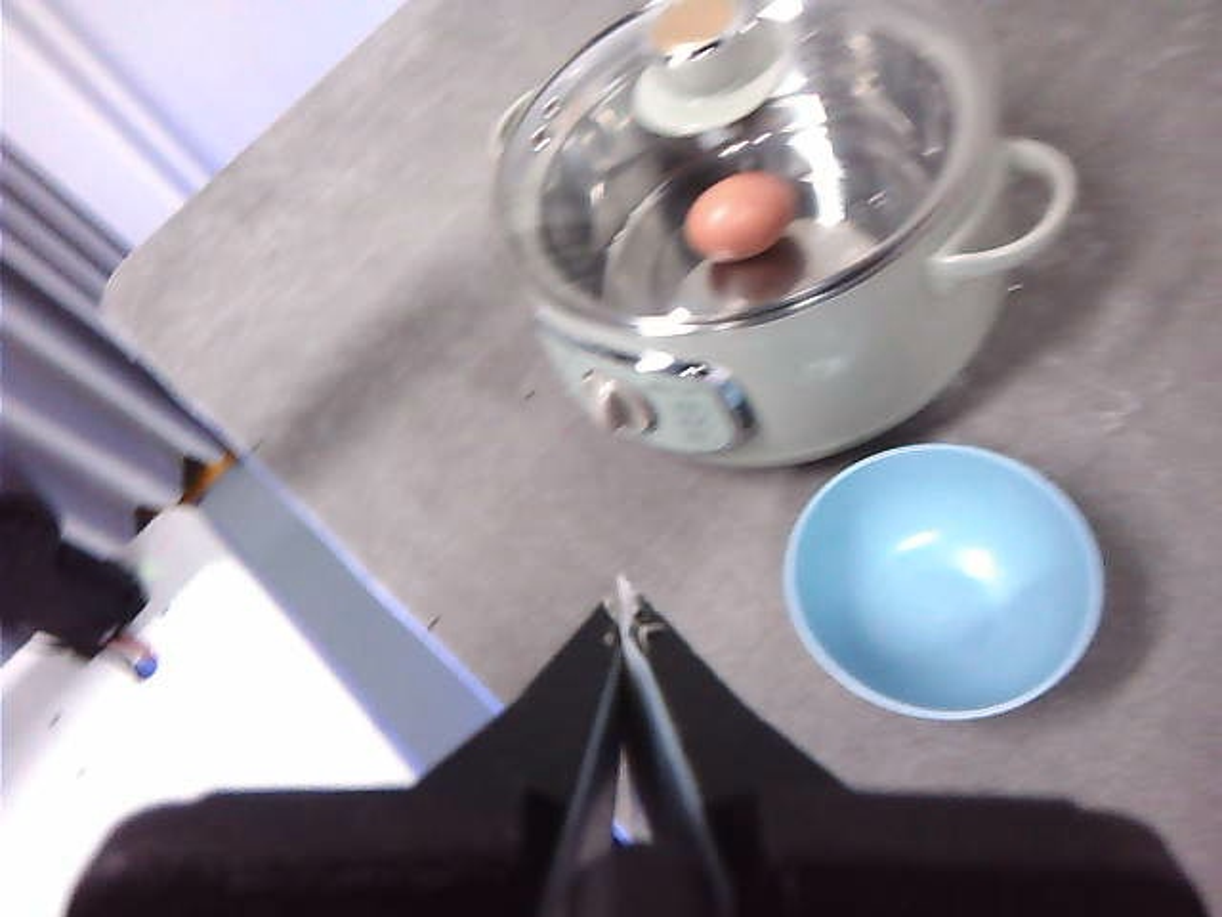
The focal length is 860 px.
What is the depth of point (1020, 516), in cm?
36.9
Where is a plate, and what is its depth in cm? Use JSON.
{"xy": [946, 579], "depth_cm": 39.1}
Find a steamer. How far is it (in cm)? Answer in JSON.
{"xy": [802, 365], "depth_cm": 36.6}
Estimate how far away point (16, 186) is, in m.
1.369
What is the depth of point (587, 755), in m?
0.087
